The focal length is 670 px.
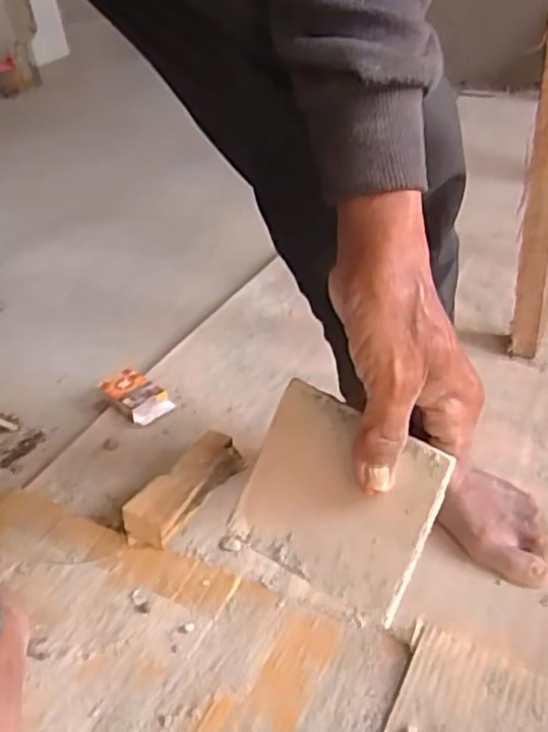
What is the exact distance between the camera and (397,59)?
31.8cm

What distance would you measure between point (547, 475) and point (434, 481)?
0.44 metres

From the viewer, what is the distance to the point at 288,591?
0.64m

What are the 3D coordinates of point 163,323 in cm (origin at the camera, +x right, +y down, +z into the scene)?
(-17.9, -6.9, 109.5)

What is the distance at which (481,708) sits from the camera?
0.52 meters

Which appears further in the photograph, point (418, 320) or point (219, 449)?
point (219, 449)

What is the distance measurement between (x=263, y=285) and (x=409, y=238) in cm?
77.9

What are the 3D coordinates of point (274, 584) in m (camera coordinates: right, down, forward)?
(0.000, 0.206, 0.652)

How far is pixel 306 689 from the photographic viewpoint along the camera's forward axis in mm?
562

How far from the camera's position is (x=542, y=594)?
2.013 ft

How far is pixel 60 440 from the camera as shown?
0.89 metres

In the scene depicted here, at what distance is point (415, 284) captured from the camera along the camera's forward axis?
322mm

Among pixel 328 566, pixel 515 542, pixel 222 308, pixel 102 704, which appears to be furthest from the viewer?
pixel 222 308

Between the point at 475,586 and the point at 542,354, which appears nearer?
the point at 475,586

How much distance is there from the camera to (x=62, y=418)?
36.77 inches

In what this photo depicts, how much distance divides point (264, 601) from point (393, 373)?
1.262 ft

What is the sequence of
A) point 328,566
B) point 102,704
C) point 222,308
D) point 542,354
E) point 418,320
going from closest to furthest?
point 418,320, point 328,566, point 102,704, point 542,354, point 222,308

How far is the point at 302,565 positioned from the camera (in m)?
0.36

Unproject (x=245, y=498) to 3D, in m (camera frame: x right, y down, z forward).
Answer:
(-0.016, 0.076, 0.392)

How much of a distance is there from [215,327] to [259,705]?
22.81 inches

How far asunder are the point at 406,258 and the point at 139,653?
0.45m

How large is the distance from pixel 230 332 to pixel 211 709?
55.7cm

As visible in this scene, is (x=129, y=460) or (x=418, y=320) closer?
(x=418, y=320)
